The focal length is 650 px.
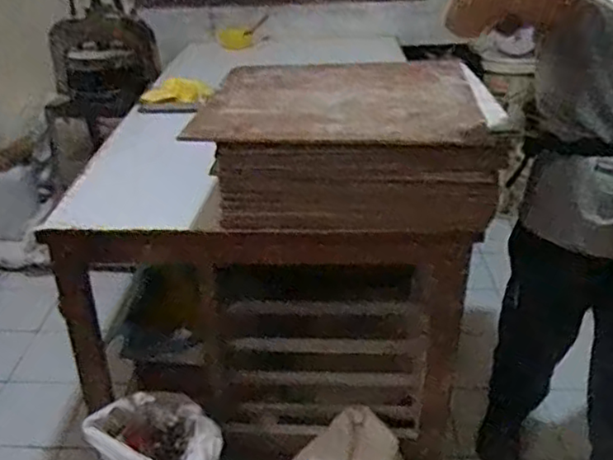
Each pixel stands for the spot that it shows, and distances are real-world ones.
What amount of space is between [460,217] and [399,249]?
0.494ft

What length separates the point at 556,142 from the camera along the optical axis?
1407mm

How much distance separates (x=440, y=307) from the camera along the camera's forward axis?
158.7cm

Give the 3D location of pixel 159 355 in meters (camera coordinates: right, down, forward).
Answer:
(-0.391, 0.334, 1.671)

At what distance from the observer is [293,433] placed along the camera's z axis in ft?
5.505

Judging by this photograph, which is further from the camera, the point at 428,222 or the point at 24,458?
the point at 24,458

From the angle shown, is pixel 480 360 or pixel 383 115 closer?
pixel 383 115

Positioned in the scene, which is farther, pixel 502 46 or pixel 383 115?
pixel 502 46

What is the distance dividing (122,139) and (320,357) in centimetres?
113.3

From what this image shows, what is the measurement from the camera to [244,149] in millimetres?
1325

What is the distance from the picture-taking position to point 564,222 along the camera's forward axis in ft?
4.696

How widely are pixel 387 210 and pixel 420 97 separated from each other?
0.273 metres

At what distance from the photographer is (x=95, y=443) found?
152.4cm

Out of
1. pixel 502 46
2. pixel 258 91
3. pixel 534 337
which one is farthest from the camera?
pixel 502 46

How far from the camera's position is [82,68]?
108.48 inches

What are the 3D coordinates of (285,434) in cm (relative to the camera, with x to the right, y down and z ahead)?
(-5.6, 54.3, 167.6)

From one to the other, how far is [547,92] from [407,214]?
1.215ft

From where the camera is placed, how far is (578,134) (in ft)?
4.472

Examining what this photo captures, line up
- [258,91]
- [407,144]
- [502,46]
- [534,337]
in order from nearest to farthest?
[407,144] → [258,91] → [534,337] → [502,46]

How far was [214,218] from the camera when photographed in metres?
1.449

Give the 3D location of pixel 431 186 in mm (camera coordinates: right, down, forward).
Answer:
(254, -86, 1381)

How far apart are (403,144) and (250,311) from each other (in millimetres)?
608

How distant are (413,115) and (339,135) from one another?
16.9 cm
